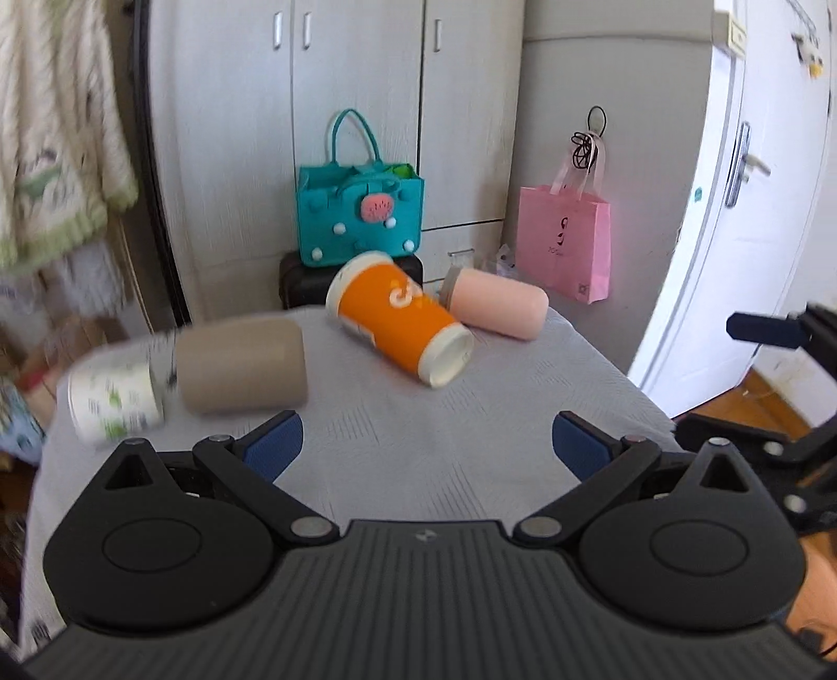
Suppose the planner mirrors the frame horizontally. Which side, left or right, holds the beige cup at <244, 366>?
right
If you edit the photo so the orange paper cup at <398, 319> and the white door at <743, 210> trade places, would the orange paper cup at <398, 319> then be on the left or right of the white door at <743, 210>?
right
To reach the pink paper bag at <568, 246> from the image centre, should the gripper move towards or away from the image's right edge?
towards
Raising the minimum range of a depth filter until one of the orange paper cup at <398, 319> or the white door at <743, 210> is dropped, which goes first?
the orange paper cup
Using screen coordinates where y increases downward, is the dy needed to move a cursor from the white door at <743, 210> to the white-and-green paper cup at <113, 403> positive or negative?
positive
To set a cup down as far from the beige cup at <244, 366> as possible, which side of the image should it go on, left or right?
right
